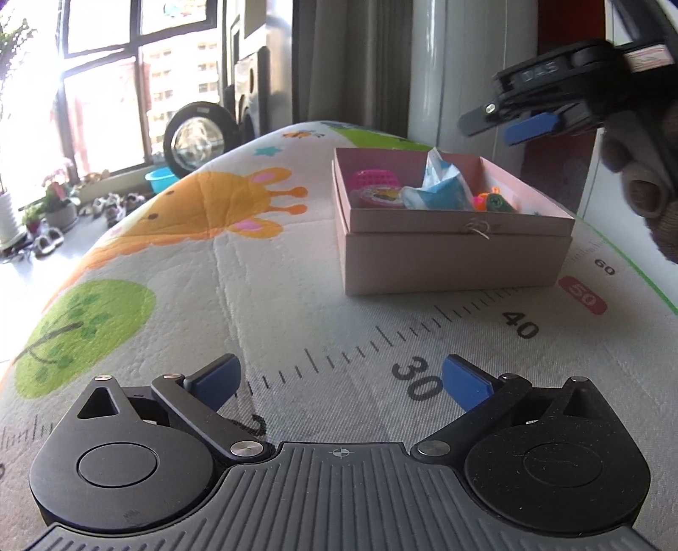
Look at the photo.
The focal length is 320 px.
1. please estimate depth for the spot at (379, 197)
243 mm
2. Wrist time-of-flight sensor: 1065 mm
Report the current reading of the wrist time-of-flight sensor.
The wrist time-of-flight sensor reads 1065 mm.
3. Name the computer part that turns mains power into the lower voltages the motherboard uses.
the power supply unit
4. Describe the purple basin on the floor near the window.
The basin near the window is actually bright blue, not purple.
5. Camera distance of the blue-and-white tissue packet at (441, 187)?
237 mm
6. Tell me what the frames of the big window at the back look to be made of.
The window frames look like dark-painted metal.
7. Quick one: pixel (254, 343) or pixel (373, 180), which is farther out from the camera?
pixel (373, 180)
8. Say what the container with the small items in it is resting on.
a mat printed with a ruler
